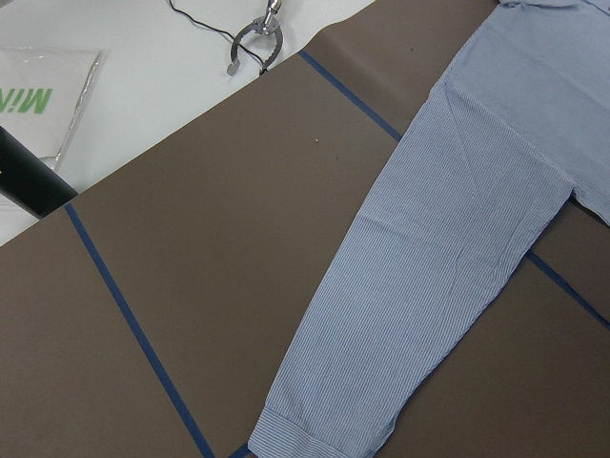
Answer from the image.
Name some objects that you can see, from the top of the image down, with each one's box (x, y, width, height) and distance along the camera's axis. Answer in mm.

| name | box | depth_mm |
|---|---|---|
| blue striped shirt | [249, 0, 361, 458] | 566 |
| metal ring clamp | [227, 16, 56, 59] | 816 |
| clear plastic bag | [0, 47, 101, 198] | 853 |
| black cylindrical object | [0, 127, 77, 91] | 640 |

